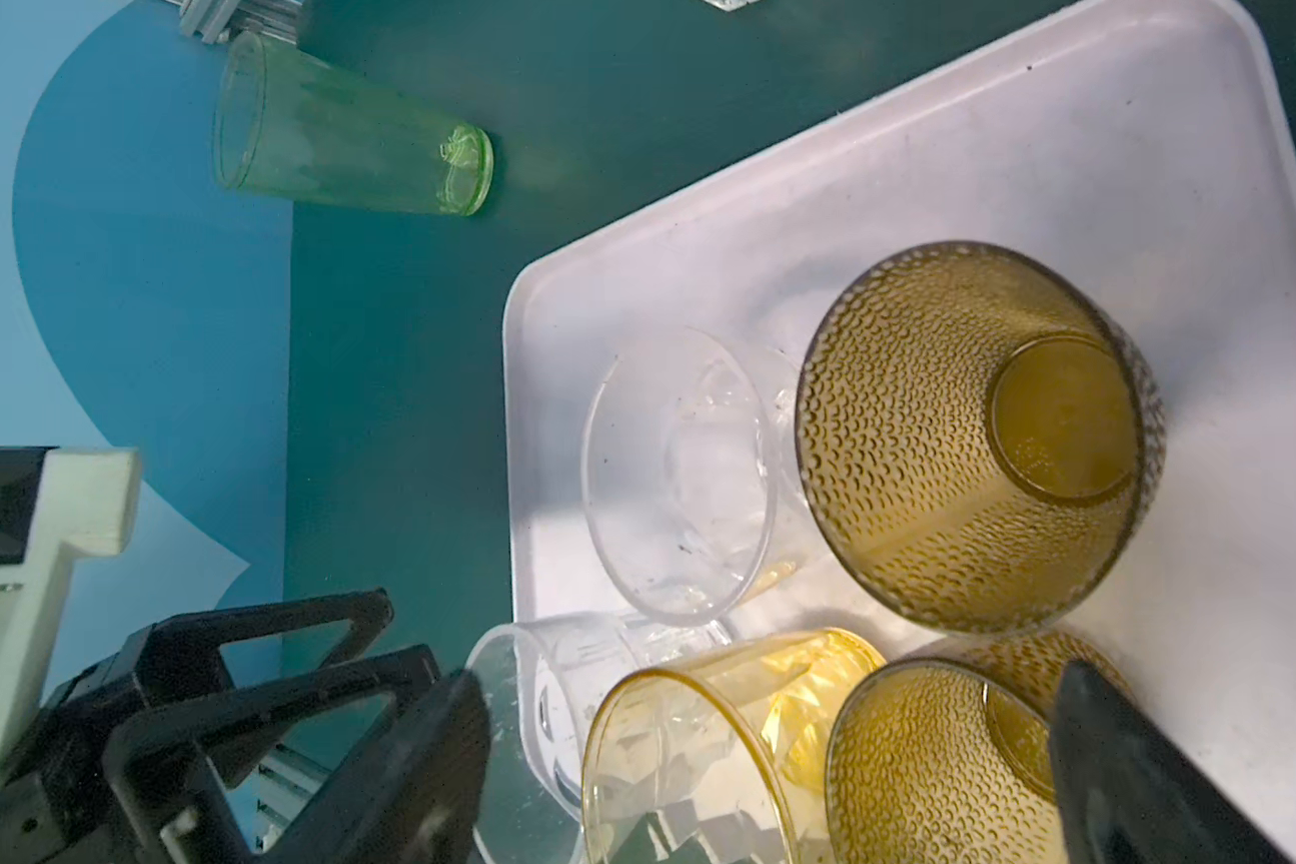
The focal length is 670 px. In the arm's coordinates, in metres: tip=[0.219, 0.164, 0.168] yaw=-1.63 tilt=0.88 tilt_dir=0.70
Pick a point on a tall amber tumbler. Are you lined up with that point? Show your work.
Tall amber tumbler: at (979, 407)
Going straight down, the gripper lands at: (927, 630)
Offset right in the image: about -0.018 m (as if seen from straight overhead; perspective puts the point's pixel right of the landing spot)
Offset up in the image: about 0.046 m
Image right, in the arm's axes = (cos(yaw), sin(yaw)) = (cos(-1.63), sin(-1.63)) = (-0.059, -0.998)
Image up, in the arm's axes = (-sin(yaw), cos(yaw)) = (0.998, -0.059)
Move = offset right * image right + offset up * image up = -0.018 * (-0.059, -0.998) + 0.046 * (0.998, -0.059) = (0.047, 0.015) m
Goal = tip + move = (0.219, 0.164) + (0.047, 0.015) = (0.266, 0.179) m
Distance to move = sqrt(0.047^2 + 0.015^2) = 0.049 m
Lined up (within 0.02 m)? 0.049 >= 0.02, so no
